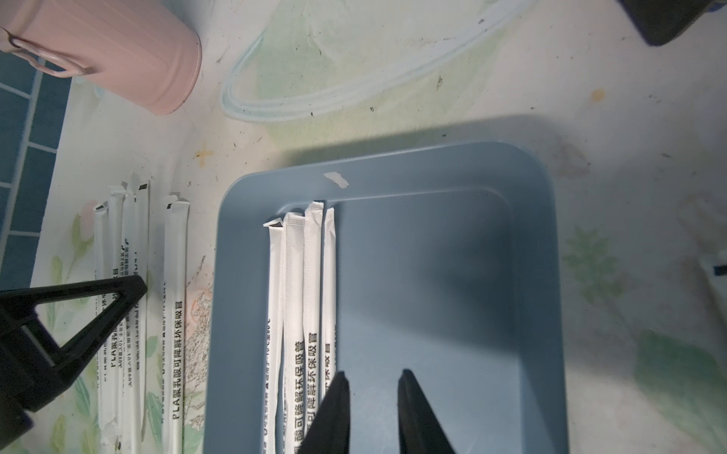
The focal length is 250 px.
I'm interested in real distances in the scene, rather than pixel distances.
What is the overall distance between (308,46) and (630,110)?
21.6cm

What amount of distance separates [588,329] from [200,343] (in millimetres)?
273

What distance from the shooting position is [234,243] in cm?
17.4

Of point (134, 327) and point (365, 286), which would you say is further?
point (134, 327)

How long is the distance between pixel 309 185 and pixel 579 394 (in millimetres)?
181

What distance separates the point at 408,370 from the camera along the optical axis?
0.154 m

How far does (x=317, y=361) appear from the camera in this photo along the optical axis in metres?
0.172

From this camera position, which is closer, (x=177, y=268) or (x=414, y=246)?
(x=414, y=246)

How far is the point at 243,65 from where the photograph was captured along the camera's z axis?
0.765 feet

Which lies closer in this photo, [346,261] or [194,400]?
[346,261]

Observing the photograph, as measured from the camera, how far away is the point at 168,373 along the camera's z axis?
0.227 m

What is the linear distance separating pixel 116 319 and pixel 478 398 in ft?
0.815

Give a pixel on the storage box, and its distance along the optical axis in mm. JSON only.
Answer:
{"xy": [451, 274], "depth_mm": 151}

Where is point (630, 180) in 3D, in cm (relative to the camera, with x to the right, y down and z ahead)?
(13.3, -2.6, 12.8)

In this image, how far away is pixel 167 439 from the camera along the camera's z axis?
220 millimetres

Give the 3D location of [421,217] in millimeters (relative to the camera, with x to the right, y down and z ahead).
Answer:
(35, -10, 161)

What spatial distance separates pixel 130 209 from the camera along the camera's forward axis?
271 millimetres

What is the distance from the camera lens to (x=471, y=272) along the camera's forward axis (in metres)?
0.148
